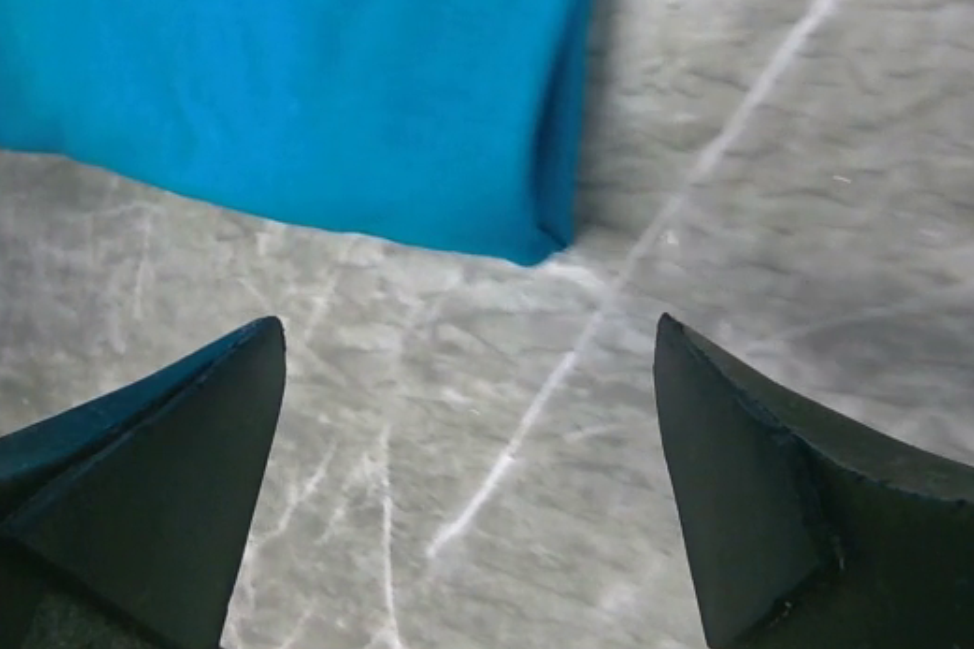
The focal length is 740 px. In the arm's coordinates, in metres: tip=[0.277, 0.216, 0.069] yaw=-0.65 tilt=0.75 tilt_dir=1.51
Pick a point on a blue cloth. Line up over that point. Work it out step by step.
Blue cloth: at (292, 12)
Where the gripper would land: (574, 263)
Gap right in the image ≈ -0.072 m
Gap up in the image ≈ 0.066 m
Image right, in the arm's axes = (cos(yaw), sin(yaw)) = (cos(-0.65), sin(-0.65)) = (0.796, -0.605)
Image up, in the arm's axes = (-sin(yaw), cos(yaw)) = (0.605, 0.796)
Move = gap right · image right + gap up · image up = -0.072 · (0.796, -0.605) + 0.066 · (0.605, 0.796) = (-0.017, 0.096) m
Target = tip + move = (0.277, 0.216) + (-0.017, 0.096) = (0.260, 0.312) m
Length of the move = √((-0.017)² + 0.096²) = 0.097 m
Lined up before the move (within 0.02 m)? 0.097 ≥ 0.02, so no
